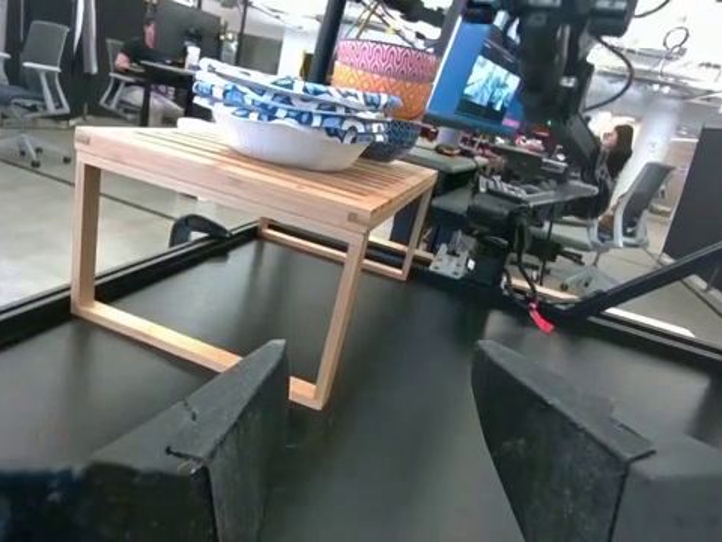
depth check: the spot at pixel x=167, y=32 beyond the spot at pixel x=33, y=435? Yes.
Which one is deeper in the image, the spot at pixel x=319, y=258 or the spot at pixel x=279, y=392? spot at pixel x=319, y=258
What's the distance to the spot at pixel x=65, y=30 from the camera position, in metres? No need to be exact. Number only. 3.78
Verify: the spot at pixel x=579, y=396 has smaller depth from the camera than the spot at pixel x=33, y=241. Yes.
